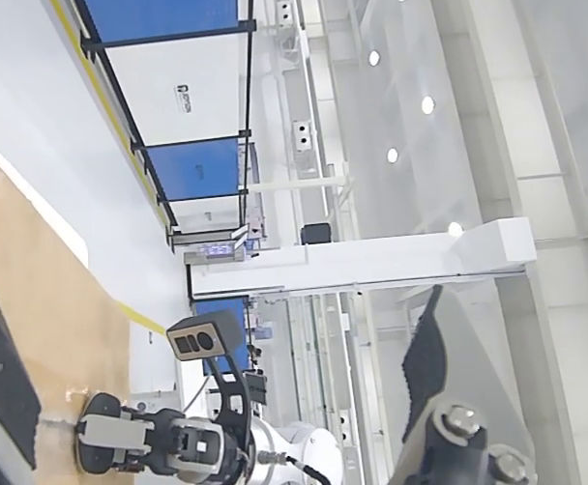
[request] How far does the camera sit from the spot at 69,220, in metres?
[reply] about 2.329 m
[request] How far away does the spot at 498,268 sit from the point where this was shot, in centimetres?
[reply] about 556.9 cm
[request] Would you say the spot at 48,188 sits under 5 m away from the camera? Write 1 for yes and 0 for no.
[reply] 1
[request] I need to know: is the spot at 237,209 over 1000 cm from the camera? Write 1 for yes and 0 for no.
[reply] 0
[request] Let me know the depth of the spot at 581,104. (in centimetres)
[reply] about 503.5 cm
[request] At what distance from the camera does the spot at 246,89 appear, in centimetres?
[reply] about 353.9 cm
